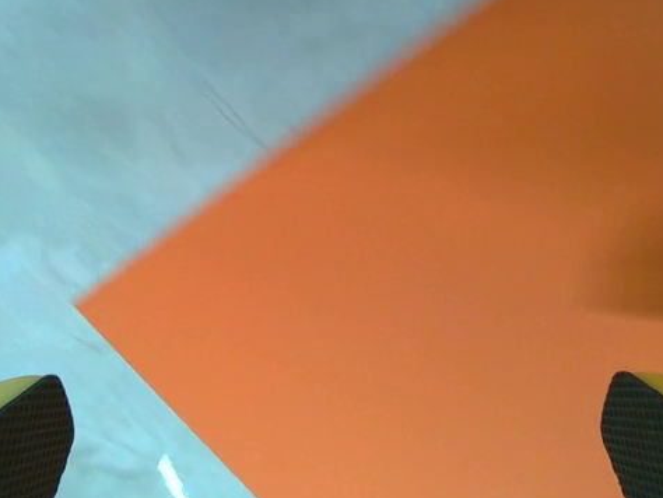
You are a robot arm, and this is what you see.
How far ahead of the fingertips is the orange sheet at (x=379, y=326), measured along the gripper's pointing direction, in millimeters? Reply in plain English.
The gripper's remaining advance to be level with the orange sheet at (x=379, y=326) is 31 mm.

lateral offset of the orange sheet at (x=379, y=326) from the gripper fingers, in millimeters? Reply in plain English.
Lining my fingers up with the orange sheet at (x=379, y=326) takes a sideways move of 10 mm to the right.

